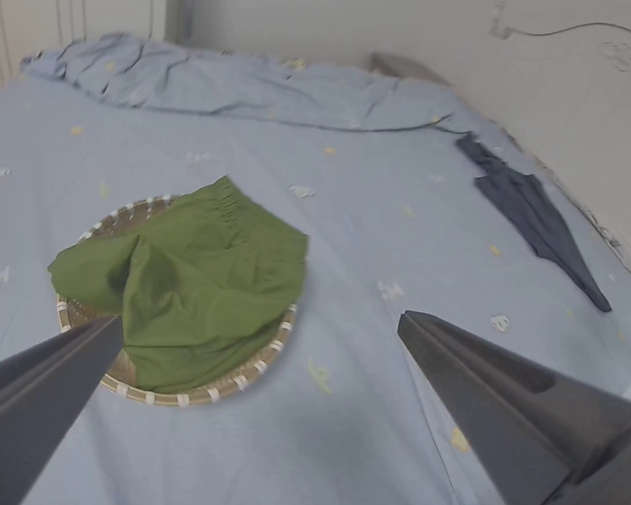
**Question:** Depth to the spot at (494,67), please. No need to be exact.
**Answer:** About 122 cm from the camera.

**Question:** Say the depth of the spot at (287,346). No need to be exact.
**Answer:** I'd say 40 cm.

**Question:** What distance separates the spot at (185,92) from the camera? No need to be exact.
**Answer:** Roughly 66 cm.

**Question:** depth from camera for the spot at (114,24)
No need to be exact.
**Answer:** The depth is 77 cm.

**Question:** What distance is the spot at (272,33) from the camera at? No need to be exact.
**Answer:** Approximately 140 cm.

